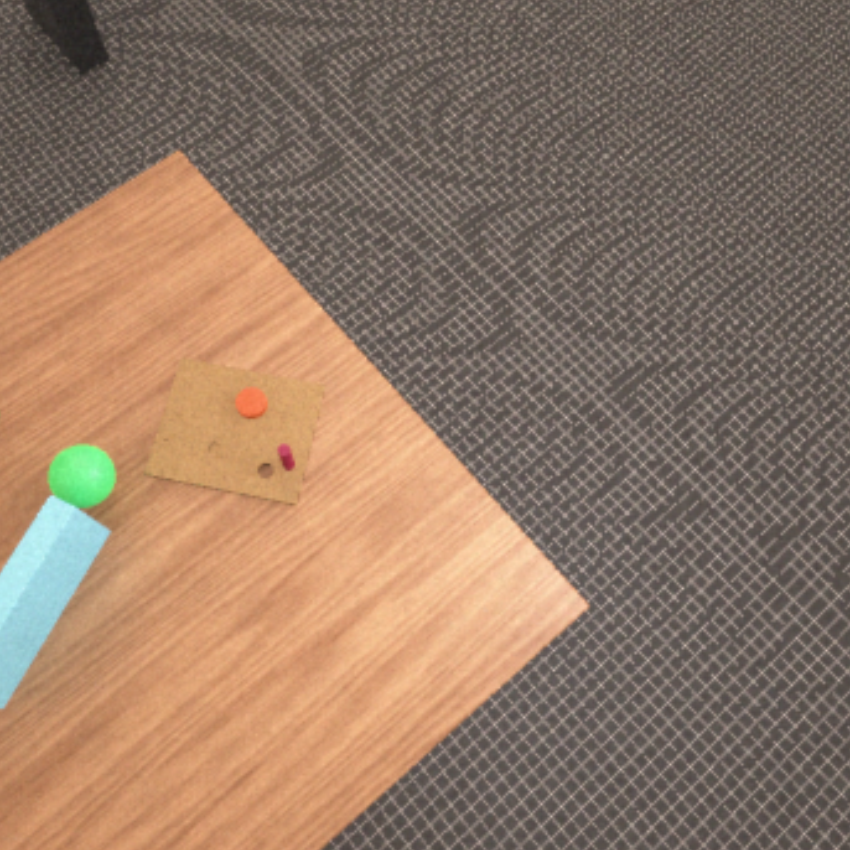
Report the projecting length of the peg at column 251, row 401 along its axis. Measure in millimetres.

10mm

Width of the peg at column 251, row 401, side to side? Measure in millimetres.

35mm

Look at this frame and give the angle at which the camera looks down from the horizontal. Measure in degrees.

69°

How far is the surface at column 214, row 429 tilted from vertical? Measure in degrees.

89°

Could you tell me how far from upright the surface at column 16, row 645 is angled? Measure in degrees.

0°

